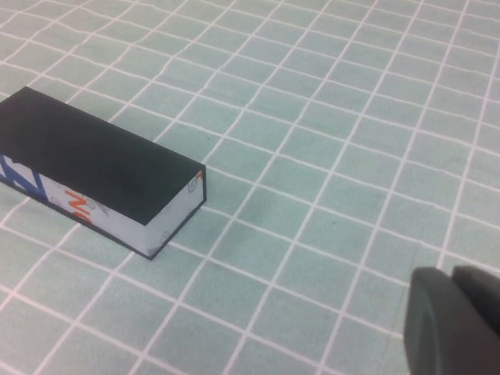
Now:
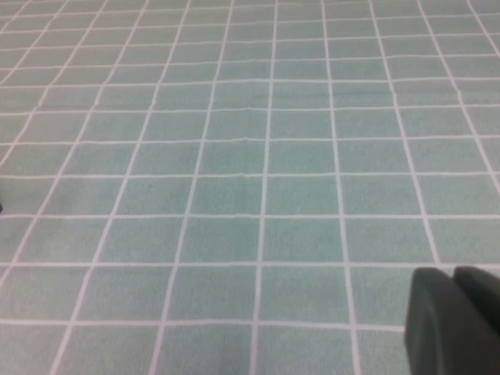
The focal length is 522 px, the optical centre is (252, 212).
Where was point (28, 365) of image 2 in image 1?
[206, 358]
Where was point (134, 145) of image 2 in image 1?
[326, 174]
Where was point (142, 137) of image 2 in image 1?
[334, 168]
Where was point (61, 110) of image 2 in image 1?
[269, 114]
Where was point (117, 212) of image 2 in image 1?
[300, 240]
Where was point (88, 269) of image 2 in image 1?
[267, 287]
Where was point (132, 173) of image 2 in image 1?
[319, 203]
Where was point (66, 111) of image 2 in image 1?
[273, 117]
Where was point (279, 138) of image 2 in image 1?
[466, 215]
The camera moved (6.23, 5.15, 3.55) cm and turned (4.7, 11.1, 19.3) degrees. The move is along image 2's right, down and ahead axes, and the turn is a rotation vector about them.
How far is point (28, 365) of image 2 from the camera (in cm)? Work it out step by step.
In image 1: (206, 358)
Lens distortion: small
Without the rotation = (206, 358) rotated by (-4.7, -11.1, -19.3) degrees = (162, 434)
Shift in x = 162 − 28 = 134 px
Pixels from centre = 162 − 252 = -90 px
Depth = (focal length × move right − pixels from centre × move ahead) ÷ shift = (522 × 6.23 − (-90) × 3.55) ÷ 134 = (3252.06 − (-319.5)) ÷ 134 = 3571.56 ÷ 134 = 26.7 cm
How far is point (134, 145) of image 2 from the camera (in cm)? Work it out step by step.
In image 1: (326, 174)
Lens distortion: small
Without the rotation = (326, 174) rotated by (-4.7, -11.1, -19.3) degrees = (217, 211)
Shift in x = 217 − 134 = 83 px
Pixels from centre = 217 − 252 = -35 px
Depth = (focal length × move right − pixels from centre × move ahead) ÷ shift = (522 × 6.23 − (-35) × 3.55) ÷ 83 = (3252.06 − (-124.25)) ÷ 83 = 3376.31 ÷ 83 = 40.7 cm
